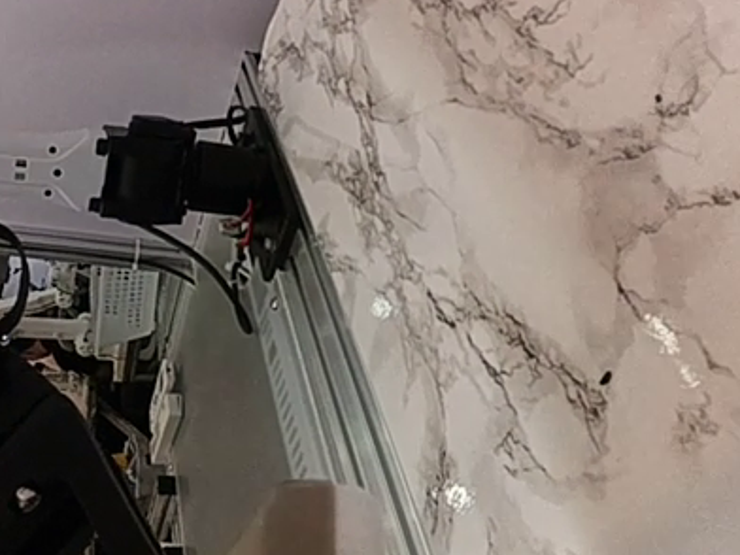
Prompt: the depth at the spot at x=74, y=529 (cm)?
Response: About 14.8 centimetres.

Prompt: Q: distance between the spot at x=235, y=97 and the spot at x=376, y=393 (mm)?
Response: About 483 millimetres.

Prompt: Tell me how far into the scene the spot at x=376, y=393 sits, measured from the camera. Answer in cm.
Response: About 34.6 centimetres.

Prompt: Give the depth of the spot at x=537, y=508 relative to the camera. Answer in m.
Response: About 0.225 metres.

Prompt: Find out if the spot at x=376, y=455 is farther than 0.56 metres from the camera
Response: No.

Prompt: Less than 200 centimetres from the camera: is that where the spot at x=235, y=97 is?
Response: Yes.

